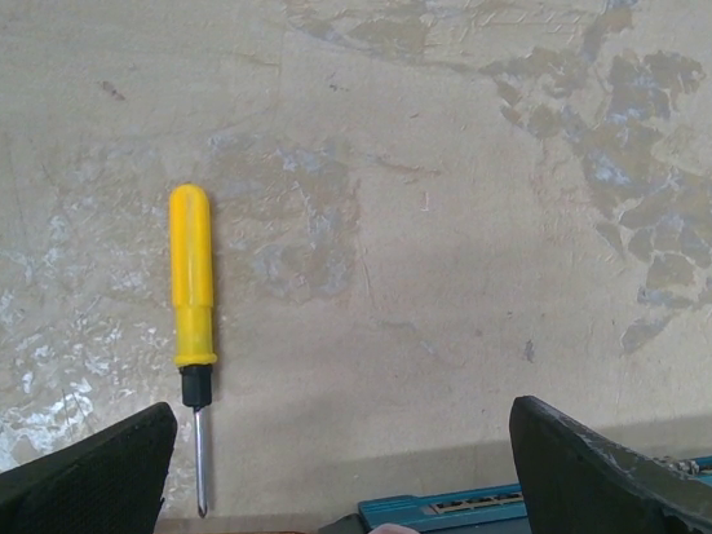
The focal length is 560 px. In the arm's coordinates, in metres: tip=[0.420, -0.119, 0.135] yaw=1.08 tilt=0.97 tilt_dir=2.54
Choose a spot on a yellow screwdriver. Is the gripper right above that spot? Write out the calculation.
Yellow screwdriver: pixel (190, 207)
Going straight down, the gripper lands at: (318, 399)
Offset right in the image ≈ -0.059 m
Offset up in the image ≈ 0.085 m
Image right, in the arm's axes = (cos(yaw), sin(yaw)) = (cos(1.08), sin(1.08)) = (0.471, 0.882)
Image up, in the arm's axes = (-sin(yaw), cos(yaw)) = (-0.882, 0.471)
Move = offset right × image right + offset up × image up = -0.059 × (0.471, 0.882) + 0.085 × (-0.882, 0.471) = (-0.103, -0.012) m
Goal = tip + move = (0.420, -0.119) + (-0.103, -0.012) = (0.317, -0.131) m
Length of the move = √((-0.103)² + (-0.012)²) = 0.104 m
Lined up (within 0.02 m)? 0.104 ≥ 0.02, so no
